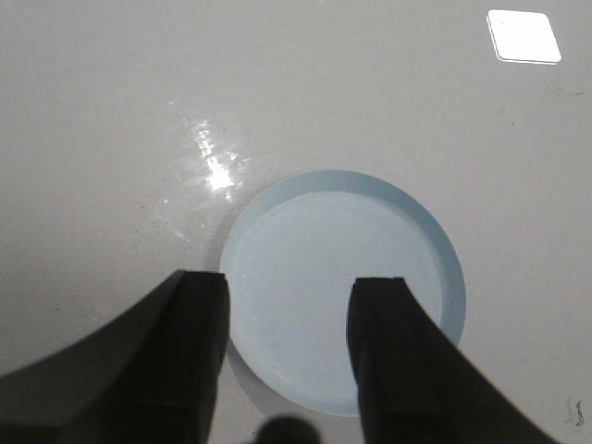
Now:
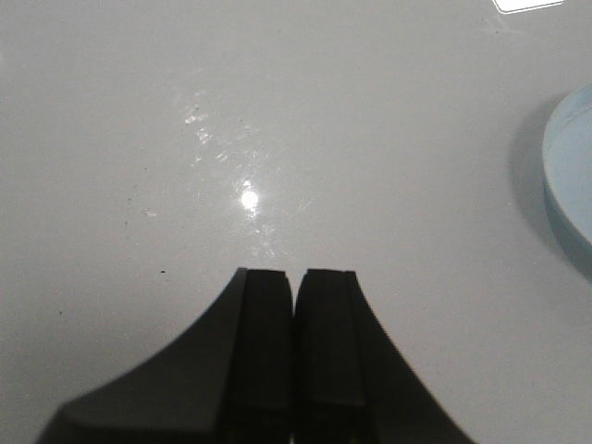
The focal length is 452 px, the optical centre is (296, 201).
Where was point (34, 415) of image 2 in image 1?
hidden
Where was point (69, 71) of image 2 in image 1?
[103, 60]
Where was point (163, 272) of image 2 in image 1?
hidden
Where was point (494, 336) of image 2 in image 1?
hidden
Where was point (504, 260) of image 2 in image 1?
[478, 345]
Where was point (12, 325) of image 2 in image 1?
[8, 312]
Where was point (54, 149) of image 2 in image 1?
[76, 139]
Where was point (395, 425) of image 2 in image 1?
on the gripper
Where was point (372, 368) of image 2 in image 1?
on the gripper
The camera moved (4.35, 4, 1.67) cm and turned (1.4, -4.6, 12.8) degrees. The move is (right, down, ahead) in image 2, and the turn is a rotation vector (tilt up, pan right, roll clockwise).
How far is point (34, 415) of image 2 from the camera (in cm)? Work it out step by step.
Match in image 1: hidden, so can't triangulate
Depth by eye: about 28.6 cm
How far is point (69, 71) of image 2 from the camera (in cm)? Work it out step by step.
Match in image 1: (103, 60)
Lens distortion: small
Corrected for the turn = (103, 60) rotated by (-1.4, 4.6, -12.8) degrees = (121, 117)
Shift in x = 121 - 69 = 52 px
Pixels from centre = 121 - 296 = -175 px
Depth = (focal length * move right - pixels from centre * move ahead) / shift = (452 * 4.35 - (-175) * 1.67) / 52 = (1966.2 - (-292.25)) / 52 = 2258.45 / 52 = 43.4 cm
